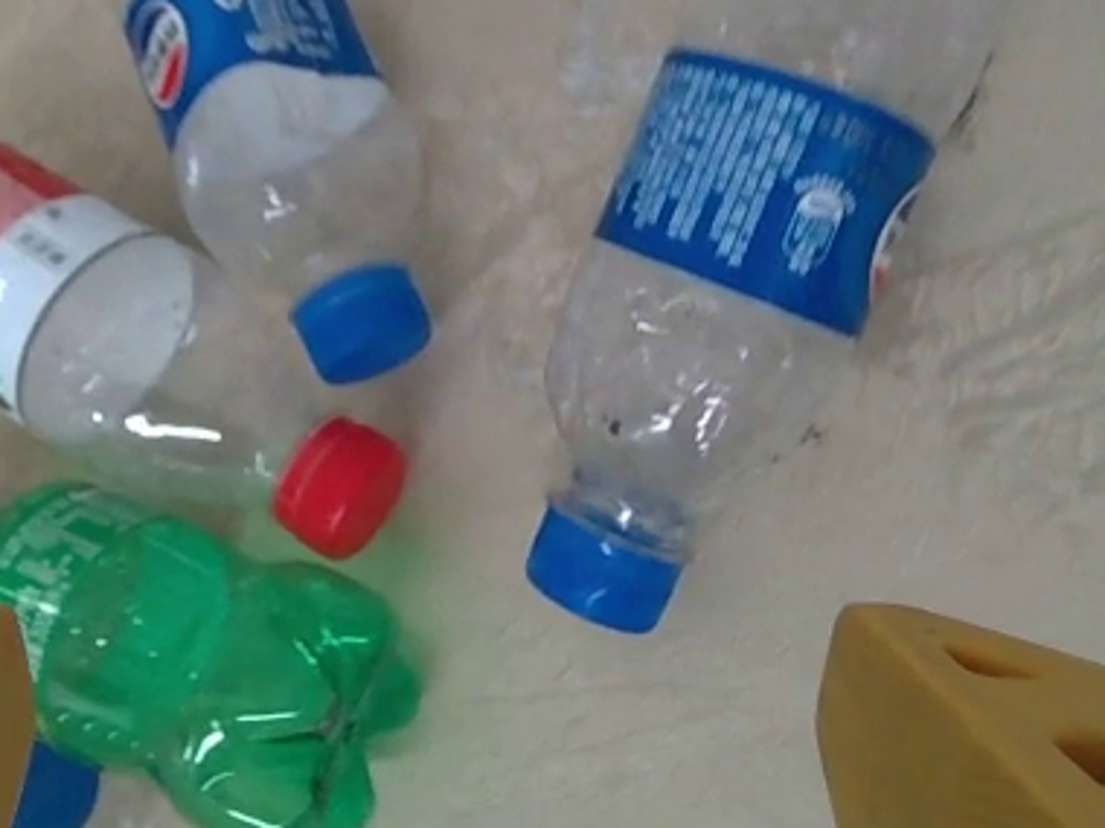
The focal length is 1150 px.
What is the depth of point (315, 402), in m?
0.283
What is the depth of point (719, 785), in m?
0.243
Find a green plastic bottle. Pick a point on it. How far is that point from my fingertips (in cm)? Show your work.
Where the fingertips would meet: at (426, 658), depth ≈ 9.4 cm
Green plastic bottle: at (202, 666), depth ≈ 25.3 cm
Forward = object depth - fingertip depth = 25.3 - 9.4 = 15.9 cm
Right of the fingertips ≈ -4.8 cm
Down from the fingertips ≈ 5.9 cm
Distance = √(forward² + right² + down²) = √(15.9² + (-4.8)² + 5.9²) = 17.6 cm
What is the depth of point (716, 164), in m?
0.212
